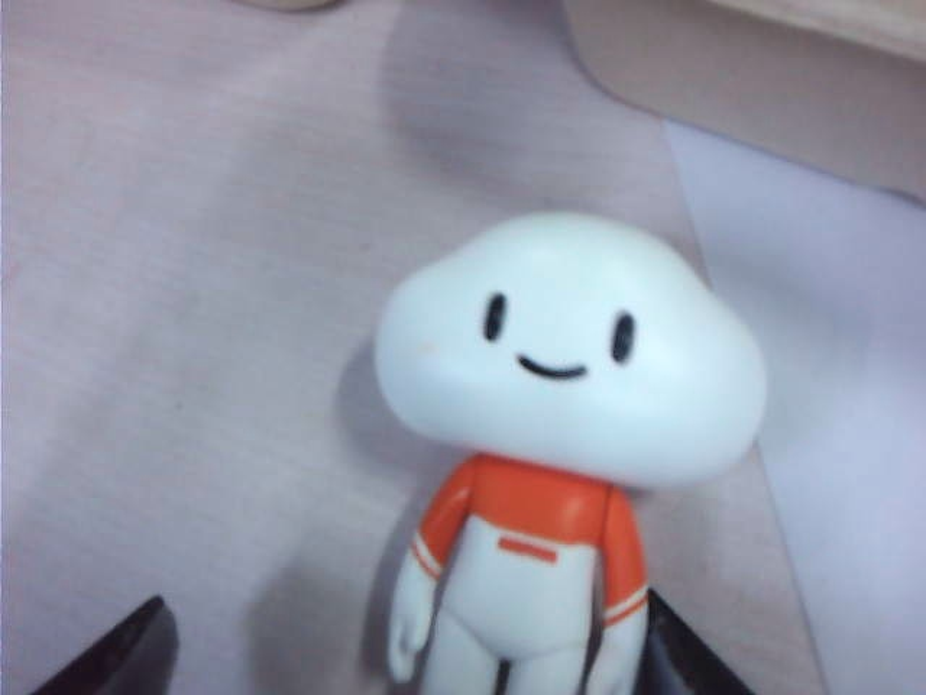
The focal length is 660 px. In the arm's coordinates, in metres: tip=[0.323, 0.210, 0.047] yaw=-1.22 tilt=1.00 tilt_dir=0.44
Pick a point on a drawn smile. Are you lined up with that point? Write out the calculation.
Drawn smile: pixel (567, 372)
Spot straight below the gripper: (411, 602)
Gap right in the image ≈ 0.024 m
Gap up in the image ≈ 0.025 m
Image right, in the arm's axes = (cos(yaw), sin(yaw)) = (cos(-1.22), sin(-1.22)) = (0.344, -0.939)
Image up, in the arm's axes = (-sin(yaw), cos(yaw)) = (0.939, 0.344)
Move = gap right · image right + gap up · image up = 0.024 · (0.344, -0.939) + 0.025 · (0.939, 0.344) = (0.032, -0.014) m
New position = tip + move = (0.323, 0.210) + (0.032, -0.014) = (0.355, 0.196) m
Distance to move = √(0.032² + (-0.014)²) = 0.035 m
Lined up (within 0.02 m)? 0.035 ≥ 0.02, so no
